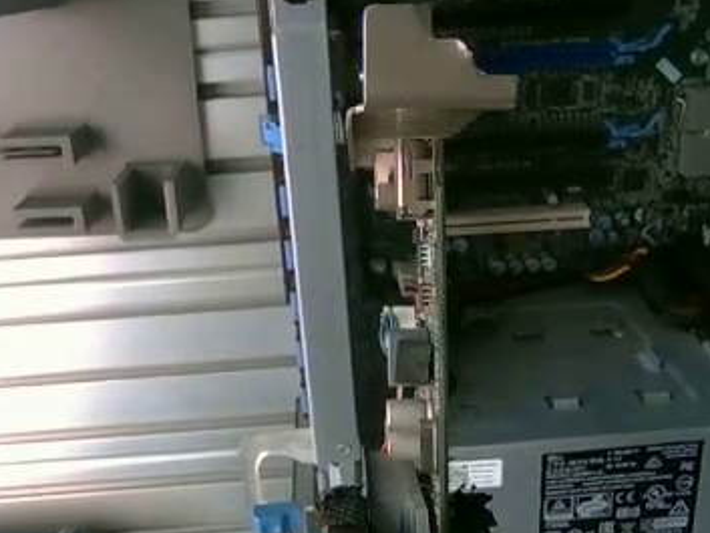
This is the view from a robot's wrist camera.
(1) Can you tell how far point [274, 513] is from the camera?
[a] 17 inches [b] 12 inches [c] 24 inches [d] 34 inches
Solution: b
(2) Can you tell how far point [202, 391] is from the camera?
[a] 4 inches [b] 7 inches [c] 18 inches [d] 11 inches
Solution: c
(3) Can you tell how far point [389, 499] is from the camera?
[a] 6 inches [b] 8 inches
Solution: a
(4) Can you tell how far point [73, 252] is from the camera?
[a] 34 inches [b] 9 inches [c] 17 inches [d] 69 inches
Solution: c
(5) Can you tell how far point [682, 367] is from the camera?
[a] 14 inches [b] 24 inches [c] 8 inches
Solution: a
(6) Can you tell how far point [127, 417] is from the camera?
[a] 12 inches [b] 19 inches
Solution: b
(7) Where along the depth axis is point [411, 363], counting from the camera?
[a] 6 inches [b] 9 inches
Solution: a
